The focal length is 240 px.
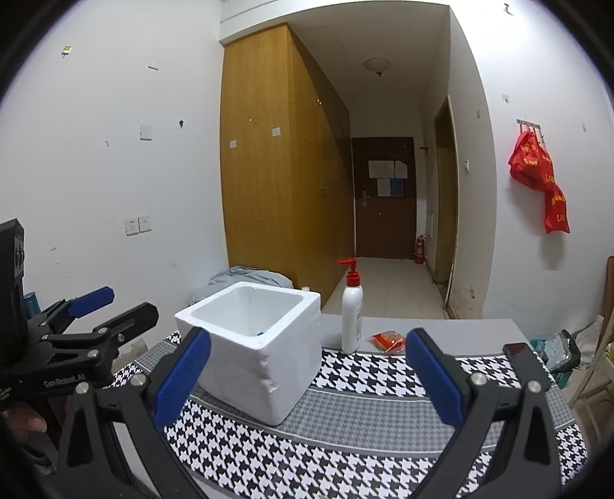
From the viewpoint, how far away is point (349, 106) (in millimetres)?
3217

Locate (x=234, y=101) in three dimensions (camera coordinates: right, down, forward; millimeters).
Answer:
(-556, -1214, 1429)

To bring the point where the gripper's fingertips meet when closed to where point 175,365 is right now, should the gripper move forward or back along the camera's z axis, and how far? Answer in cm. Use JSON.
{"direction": "back", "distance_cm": 5.3}

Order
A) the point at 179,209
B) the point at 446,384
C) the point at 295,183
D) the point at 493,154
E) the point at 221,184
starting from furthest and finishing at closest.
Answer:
the point at 221,184
the point at 295,183
the point at 179,209
the point at 493,154
the point at 446,384

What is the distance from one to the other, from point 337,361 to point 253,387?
223 mm

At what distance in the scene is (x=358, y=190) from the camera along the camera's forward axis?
374.6cm

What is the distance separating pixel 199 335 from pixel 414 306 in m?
2.376

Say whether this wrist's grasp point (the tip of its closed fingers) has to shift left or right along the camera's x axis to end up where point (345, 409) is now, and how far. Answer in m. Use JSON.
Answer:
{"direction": "right", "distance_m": 0.061}

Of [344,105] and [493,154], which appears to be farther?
[344,105]

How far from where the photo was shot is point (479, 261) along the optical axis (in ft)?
4.147

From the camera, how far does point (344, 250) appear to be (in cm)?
318.5

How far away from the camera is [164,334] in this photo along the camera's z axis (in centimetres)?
120.1

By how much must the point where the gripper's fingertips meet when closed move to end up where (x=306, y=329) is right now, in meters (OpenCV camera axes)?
(-0.002, 0.067, 0.221)

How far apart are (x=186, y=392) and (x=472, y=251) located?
1.822 m

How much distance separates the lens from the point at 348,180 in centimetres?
329.0

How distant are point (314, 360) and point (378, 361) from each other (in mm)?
143

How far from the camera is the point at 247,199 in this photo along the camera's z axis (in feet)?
5.269

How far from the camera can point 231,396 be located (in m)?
0.312

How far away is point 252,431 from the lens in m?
0.282

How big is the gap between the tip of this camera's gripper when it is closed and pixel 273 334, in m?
0.162

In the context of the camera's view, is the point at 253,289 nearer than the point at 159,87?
Yes

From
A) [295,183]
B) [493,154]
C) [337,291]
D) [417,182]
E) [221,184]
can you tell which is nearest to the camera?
[493,154]

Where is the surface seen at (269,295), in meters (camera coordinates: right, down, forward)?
(-0.070, 0.063, 0.426)

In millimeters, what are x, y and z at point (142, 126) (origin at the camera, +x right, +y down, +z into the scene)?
(-926, -757, 911)

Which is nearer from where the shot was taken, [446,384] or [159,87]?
[446,384]

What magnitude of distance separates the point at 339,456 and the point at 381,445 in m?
0.061

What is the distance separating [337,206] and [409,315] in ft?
4.822
